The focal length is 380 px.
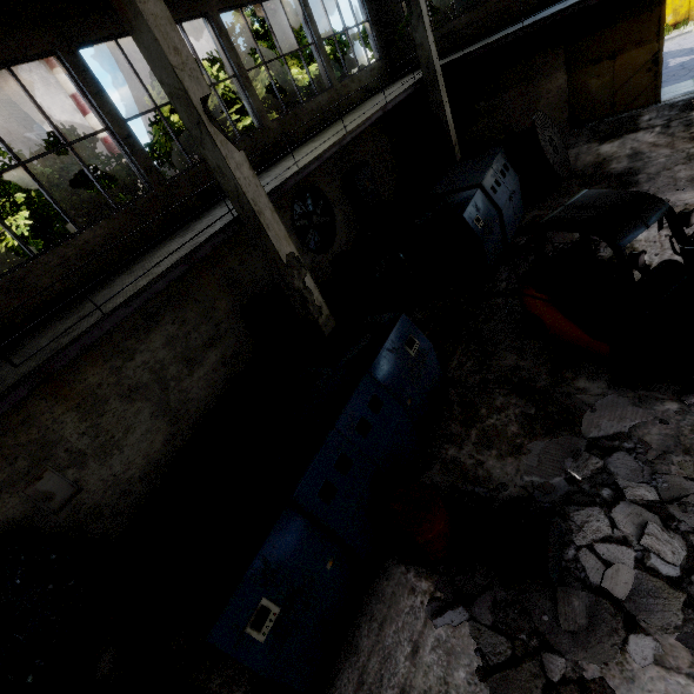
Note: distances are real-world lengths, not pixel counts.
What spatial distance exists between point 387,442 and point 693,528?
3534mm

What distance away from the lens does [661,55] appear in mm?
12624

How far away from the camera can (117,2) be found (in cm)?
536

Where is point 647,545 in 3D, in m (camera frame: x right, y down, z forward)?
(3.22, 2.12, 3.97)

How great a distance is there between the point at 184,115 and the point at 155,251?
2804mm

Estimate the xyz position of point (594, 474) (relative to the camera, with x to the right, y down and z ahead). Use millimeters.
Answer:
(3261, 1683, 4910)

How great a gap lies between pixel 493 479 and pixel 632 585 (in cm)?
187

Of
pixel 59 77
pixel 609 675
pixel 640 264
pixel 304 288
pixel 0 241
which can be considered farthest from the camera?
pixel 59 77

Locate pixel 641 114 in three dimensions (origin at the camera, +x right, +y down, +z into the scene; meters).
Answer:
(10.25, -8.07, 13.25)

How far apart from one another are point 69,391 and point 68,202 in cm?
1712

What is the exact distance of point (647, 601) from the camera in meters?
3.80

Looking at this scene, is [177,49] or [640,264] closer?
[640,264]

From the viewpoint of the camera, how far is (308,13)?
12157mm

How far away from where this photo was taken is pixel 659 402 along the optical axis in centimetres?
532

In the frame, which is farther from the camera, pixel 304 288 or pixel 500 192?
pixel 500 192

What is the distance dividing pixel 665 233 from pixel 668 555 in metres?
7.04

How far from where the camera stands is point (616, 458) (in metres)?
4.98

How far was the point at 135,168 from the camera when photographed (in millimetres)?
8140

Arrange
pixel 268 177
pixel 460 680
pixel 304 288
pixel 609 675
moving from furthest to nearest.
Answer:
pixel 268 177 → pixel 304 288 → pixel 460 680 → pixel 609 675

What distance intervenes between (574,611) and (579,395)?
10.3ft

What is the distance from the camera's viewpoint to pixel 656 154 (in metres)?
10.7

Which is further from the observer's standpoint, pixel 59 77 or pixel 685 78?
pixel 59 77

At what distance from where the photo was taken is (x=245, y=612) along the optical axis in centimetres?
383
